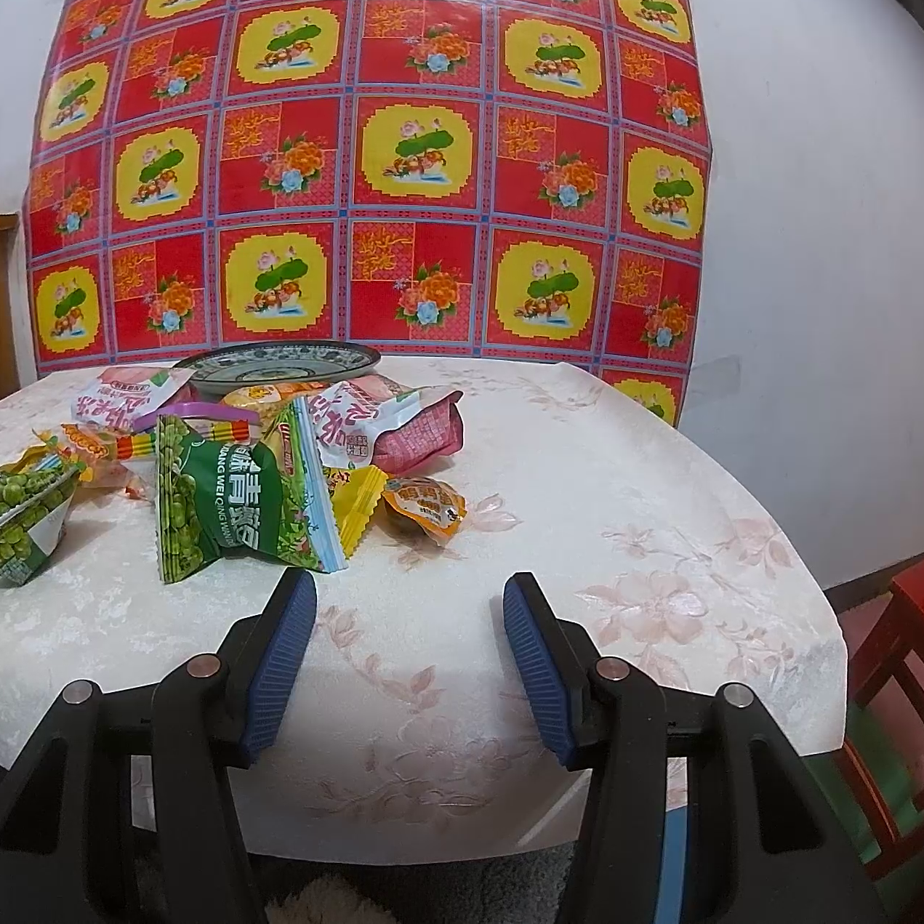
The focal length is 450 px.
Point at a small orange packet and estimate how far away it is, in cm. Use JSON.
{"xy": [423, 507], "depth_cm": 15.4}
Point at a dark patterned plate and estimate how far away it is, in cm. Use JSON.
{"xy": [281, 361], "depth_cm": 39.9}
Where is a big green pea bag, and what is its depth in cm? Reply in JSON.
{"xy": [223, 510], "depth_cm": 12.6}
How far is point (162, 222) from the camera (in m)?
0.390
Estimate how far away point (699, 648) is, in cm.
10.2
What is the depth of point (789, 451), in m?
0.545
